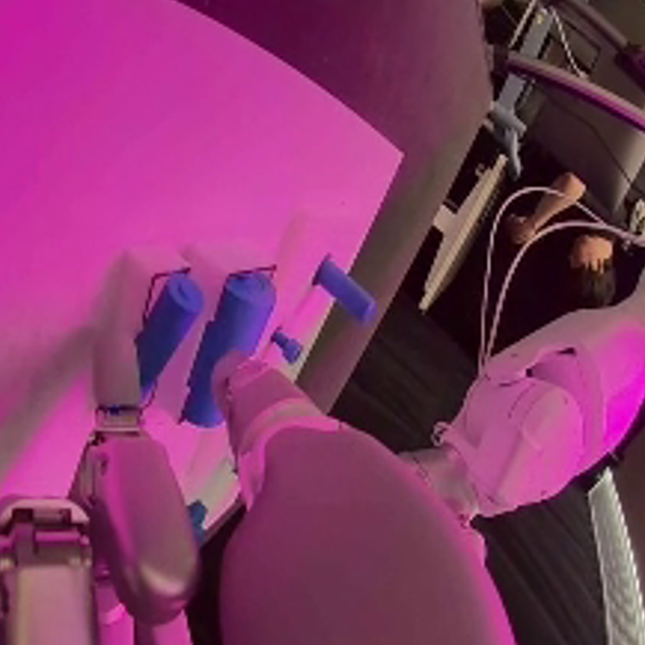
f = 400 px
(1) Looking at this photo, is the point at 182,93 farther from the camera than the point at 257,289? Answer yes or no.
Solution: no
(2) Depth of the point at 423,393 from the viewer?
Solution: 202.2 centimetres
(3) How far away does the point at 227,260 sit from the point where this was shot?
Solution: 16.4 centimetres
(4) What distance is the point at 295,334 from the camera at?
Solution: 31.5 centimetres
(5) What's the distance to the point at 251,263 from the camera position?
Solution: 17.8 centimetres
